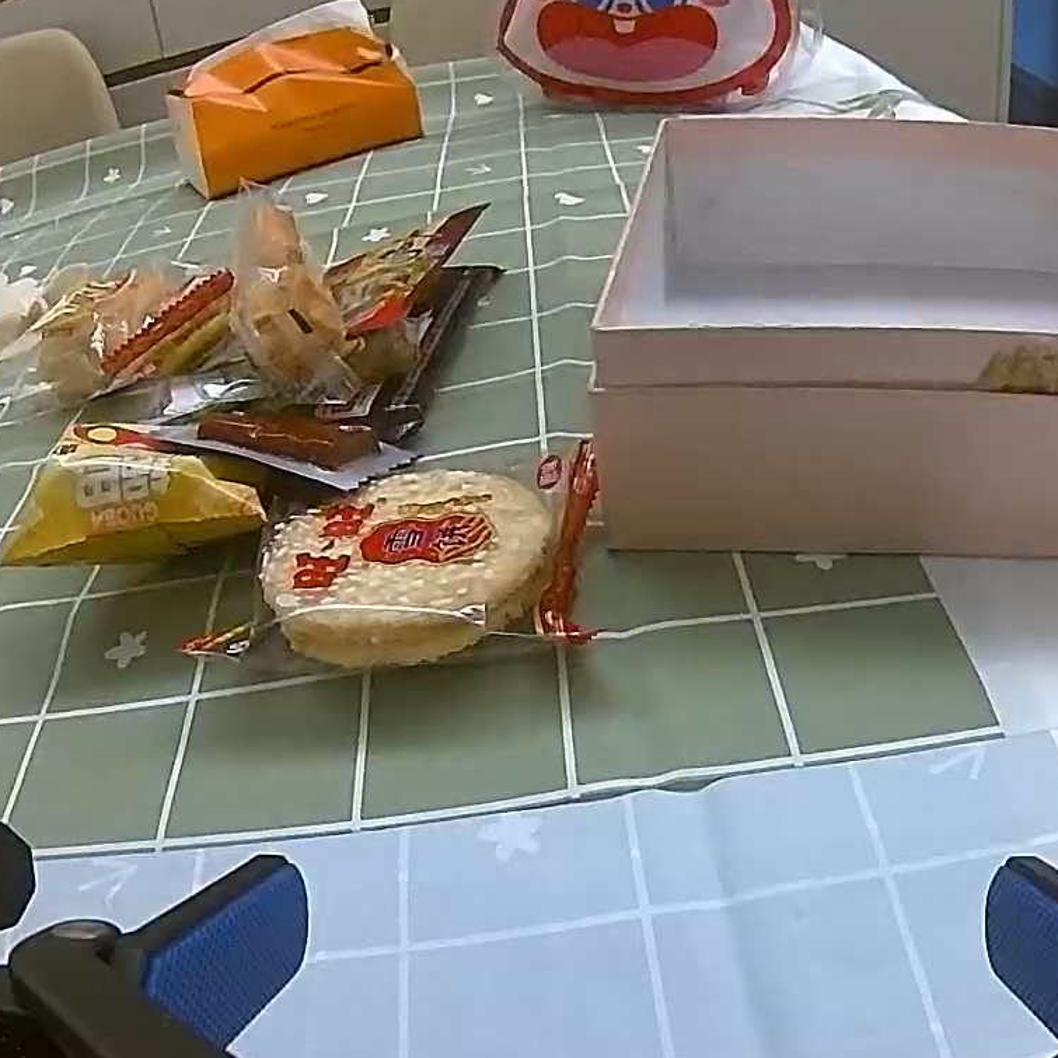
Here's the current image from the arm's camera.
From the camera, which is not to the right of the other, the yellow triangular packet at <135, 509> or the round rice cracker?
the yellow triangular packet
To reach the open pink box at <955, 373> from the image centre, should the gripper move towards or away from the image's left edge?
away from
If the round rice cracker were exchanged with the yellow triangular packet at <135, 509>, would the round rice cracker have to travel rightward in the camera's view?
no
The open pink box at <955, 373> never gets reached by a sideways scan starting at the image centre if the scan goes which way, left or right?
left
